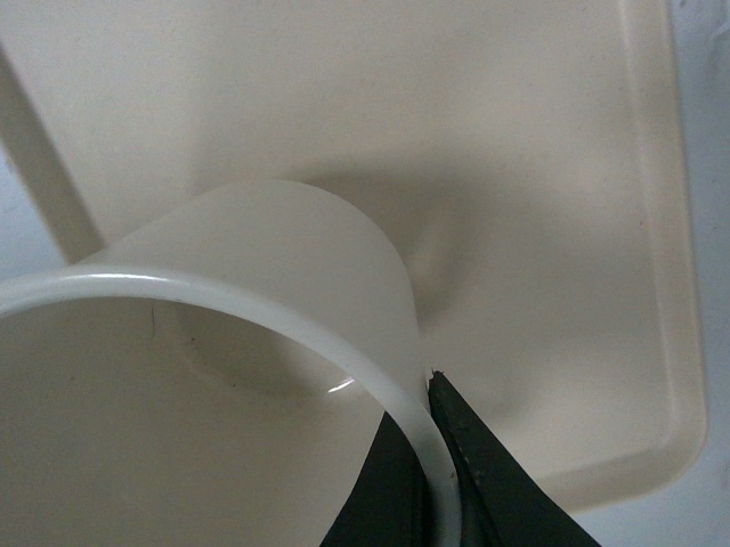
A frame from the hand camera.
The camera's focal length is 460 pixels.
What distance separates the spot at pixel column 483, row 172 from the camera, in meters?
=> 0.161
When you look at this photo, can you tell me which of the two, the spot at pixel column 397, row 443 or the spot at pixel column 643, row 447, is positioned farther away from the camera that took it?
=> spot at pixel column 643, row 447
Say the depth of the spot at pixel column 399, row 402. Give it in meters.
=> 0.068
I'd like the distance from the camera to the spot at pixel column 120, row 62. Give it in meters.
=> 0.145
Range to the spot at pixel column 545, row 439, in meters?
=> 0.197
